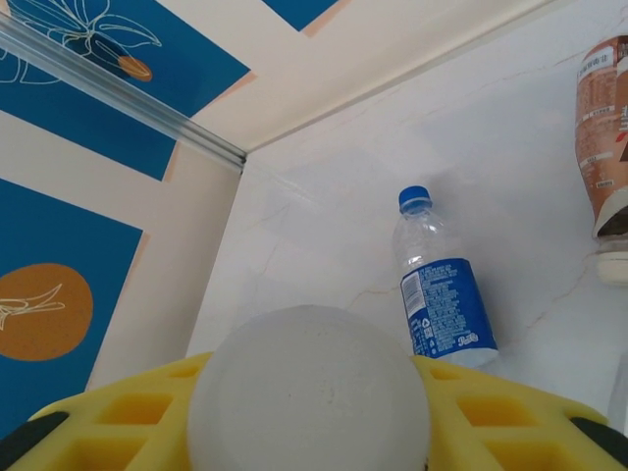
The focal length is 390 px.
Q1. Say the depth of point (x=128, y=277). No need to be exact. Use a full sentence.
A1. The distance between the lens and point (x=128, y=277) is 0.73 m.

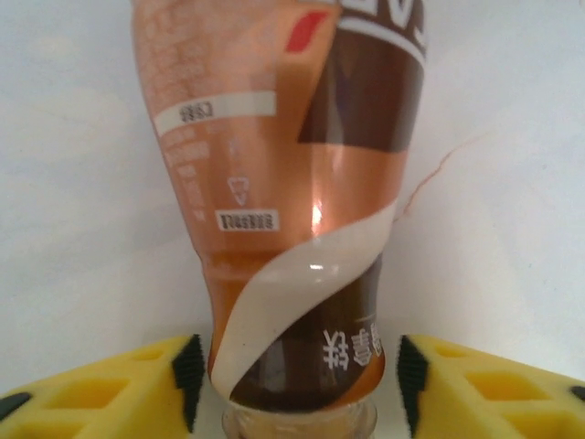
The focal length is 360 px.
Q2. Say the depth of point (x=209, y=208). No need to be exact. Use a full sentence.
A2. The distance between the lens and point (x=209, y=208) is 0.06 m.

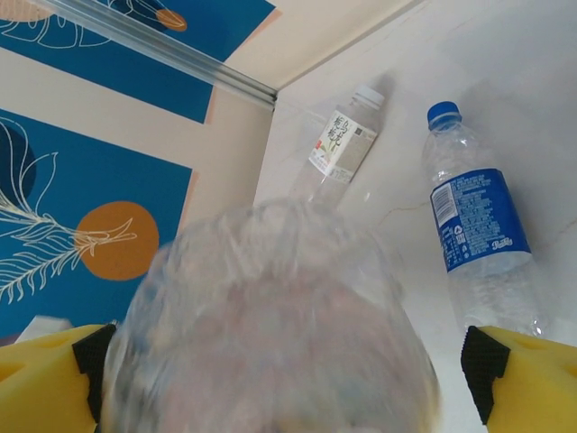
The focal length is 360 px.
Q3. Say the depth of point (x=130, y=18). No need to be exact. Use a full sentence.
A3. The distance between the lens and point (x=130, y=18) is 0.70 m.

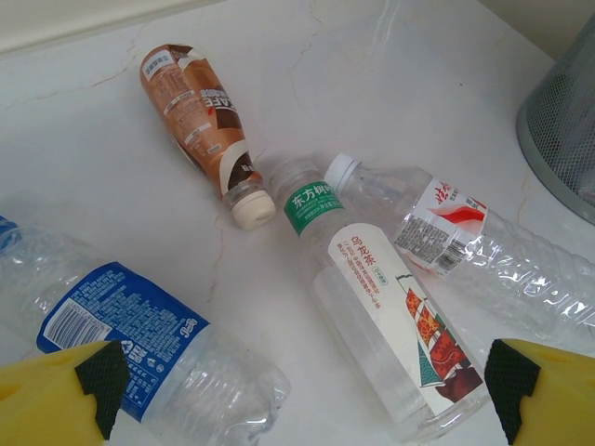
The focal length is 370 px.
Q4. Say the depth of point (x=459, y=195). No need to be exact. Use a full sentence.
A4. The distance between the lens and point (x=459, y=195) is 0.27 m.

